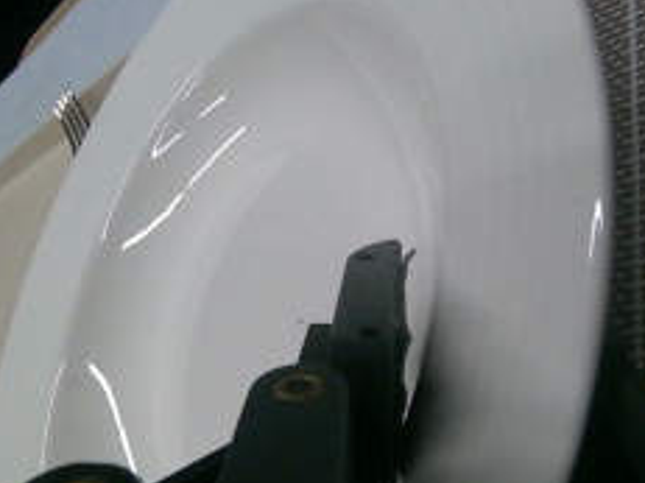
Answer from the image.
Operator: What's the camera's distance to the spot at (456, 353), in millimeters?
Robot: 72 mm
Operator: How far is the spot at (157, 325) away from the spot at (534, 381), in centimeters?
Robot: 15.5 cm
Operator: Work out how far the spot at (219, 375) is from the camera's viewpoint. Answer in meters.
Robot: 0.173 m
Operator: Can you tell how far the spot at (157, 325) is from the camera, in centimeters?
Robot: 19.7 cm
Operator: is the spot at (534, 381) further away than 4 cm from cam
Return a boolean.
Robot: true
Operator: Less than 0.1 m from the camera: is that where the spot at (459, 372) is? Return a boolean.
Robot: true
